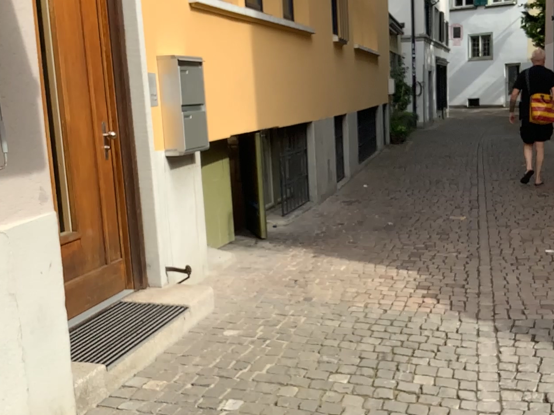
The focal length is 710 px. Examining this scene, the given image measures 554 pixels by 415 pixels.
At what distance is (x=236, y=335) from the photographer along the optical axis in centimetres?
416

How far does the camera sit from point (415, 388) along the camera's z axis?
3.45 metres

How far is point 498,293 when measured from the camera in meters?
4.85

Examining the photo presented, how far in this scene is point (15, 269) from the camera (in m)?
2.56

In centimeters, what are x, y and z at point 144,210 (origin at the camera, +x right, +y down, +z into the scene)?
(-85, 2, 465)

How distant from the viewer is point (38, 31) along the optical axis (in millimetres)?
3808

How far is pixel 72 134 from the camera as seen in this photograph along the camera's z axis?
4.10 meters

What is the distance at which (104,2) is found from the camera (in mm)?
4353

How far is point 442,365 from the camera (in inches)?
146

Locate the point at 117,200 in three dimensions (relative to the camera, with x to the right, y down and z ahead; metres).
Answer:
(-0.99, -0.04, 4.49)

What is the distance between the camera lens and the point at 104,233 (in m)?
4.39

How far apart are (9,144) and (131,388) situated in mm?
1444

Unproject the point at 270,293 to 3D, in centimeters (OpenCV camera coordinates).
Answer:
(-5, 59, 493)

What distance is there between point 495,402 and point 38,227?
2159 mm
